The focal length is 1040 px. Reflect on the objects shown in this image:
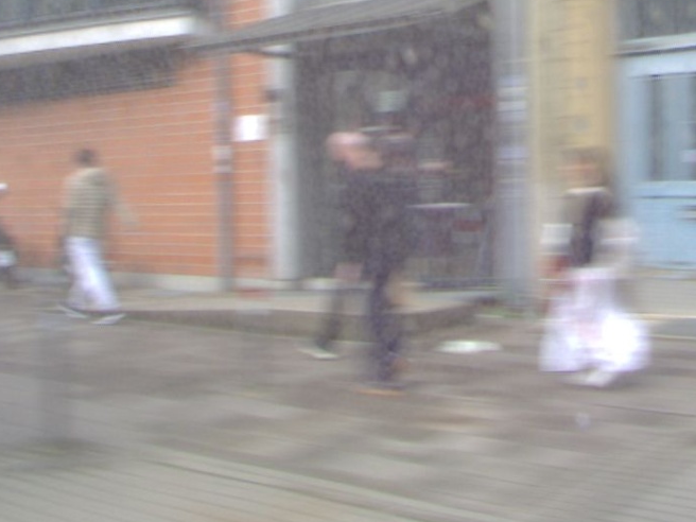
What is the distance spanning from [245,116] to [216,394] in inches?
243

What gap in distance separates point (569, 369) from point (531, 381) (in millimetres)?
462

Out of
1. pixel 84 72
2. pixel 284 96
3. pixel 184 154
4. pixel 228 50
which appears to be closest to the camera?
pixel 228 50

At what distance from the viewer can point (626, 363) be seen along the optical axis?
6.52 m

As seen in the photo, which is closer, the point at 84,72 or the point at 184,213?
the point at 184,213

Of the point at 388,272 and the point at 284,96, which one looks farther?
the point at 284,96

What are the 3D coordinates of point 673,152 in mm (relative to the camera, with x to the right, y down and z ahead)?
(3609, -1155, 11162)

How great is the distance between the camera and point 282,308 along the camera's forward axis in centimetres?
982

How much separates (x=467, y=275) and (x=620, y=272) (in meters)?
6.30

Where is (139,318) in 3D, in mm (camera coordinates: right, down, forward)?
(-2115, 568, 11292)

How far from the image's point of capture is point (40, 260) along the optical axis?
16220mm

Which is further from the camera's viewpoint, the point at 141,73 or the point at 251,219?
the point at 141,73

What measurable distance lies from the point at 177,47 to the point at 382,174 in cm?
764

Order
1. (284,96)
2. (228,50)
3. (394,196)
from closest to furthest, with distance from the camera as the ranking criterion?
(394,196) < (228,50) < (284,96)

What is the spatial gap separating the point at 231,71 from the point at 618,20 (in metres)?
5.31

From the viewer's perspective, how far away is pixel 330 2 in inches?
490

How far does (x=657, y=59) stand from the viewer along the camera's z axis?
9.42 metres

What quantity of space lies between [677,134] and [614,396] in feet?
12.0

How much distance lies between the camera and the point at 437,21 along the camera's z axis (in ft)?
32.4

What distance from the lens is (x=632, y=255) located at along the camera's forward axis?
6.57m

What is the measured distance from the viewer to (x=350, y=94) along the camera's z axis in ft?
43.6

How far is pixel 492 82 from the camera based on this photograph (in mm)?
12852

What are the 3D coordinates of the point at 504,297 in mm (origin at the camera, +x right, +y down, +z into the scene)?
(1590, 356, 10422)
